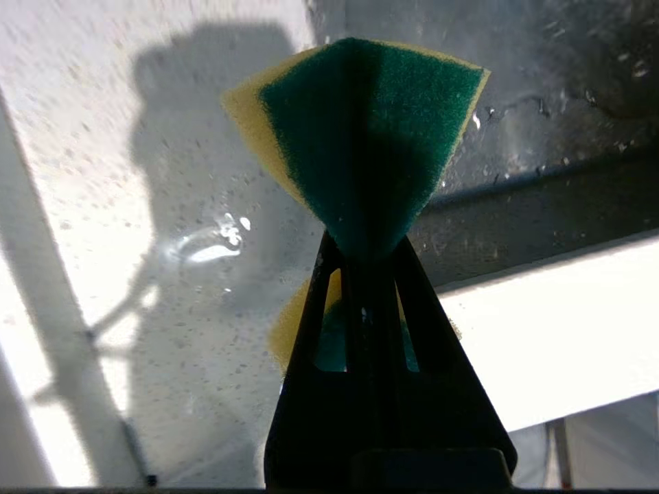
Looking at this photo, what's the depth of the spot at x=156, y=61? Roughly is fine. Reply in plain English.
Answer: I'd say 23 centimetres.
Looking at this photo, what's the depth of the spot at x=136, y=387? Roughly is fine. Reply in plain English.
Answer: I'd say 26 centimetres.
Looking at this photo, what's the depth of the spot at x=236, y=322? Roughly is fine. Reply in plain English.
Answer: I'd say 26 centimetres.
